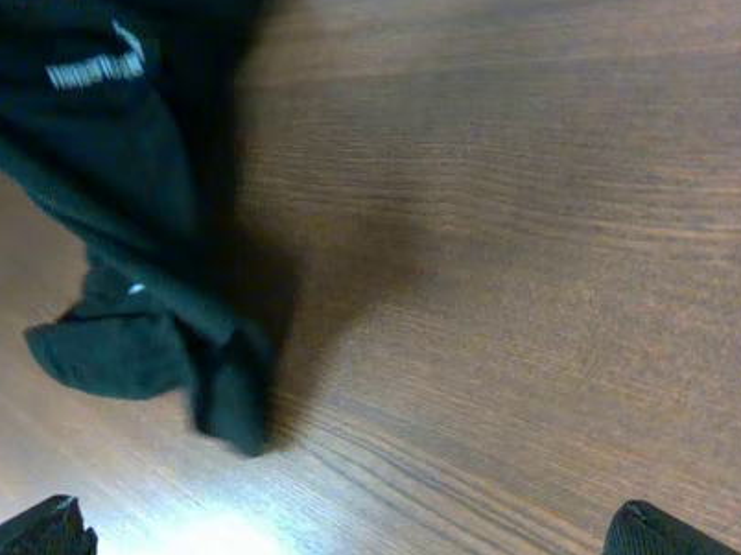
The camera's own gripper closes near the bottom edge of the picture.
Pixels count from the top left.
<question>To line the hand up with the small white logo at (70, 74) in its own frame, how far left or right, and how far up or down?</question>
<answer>left 16.0 cm, then up 5.2 cm</answer>
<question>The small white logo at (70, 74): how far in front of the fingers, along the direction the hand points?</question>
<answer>29.3 cm</answer>
